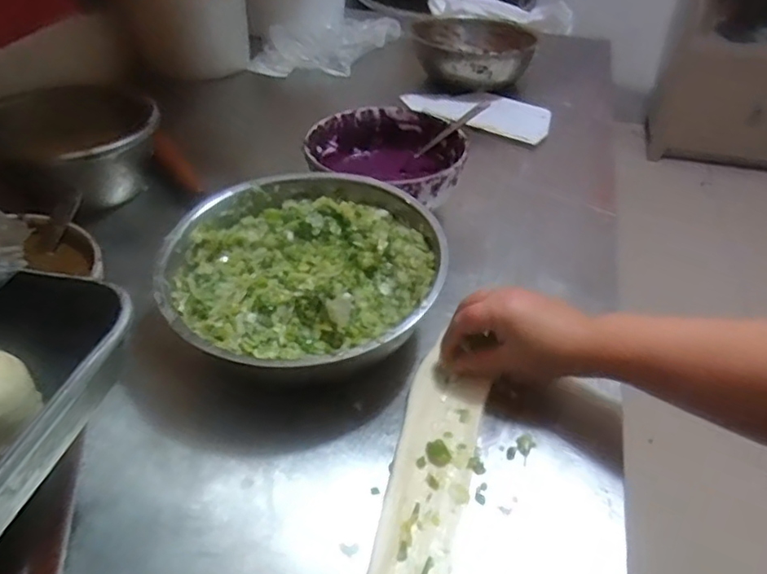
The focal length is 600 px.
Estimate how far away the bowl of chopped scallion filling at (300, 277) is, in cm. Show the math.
Endpoints: (152, 277), (446, 277)
Actual size ≈ 26.1 cm
Apparent size = 446 - 152 = 294 px
Distance = focal length * actual size / apparent size = 600 * 26.1 / 294 = 53.3 cm
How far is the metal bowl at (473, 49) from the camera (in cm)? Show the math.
Endpoints: (411, 37), (536, 45)
Actual size ≈ 21.5 cm
Apparent size = sqrt((536 - 411)^2 + (45 - 37)^2) = 125 px
Distance = focal length * actual size / apparent size = 600 * 21.5 / 125 = 103.2 cm
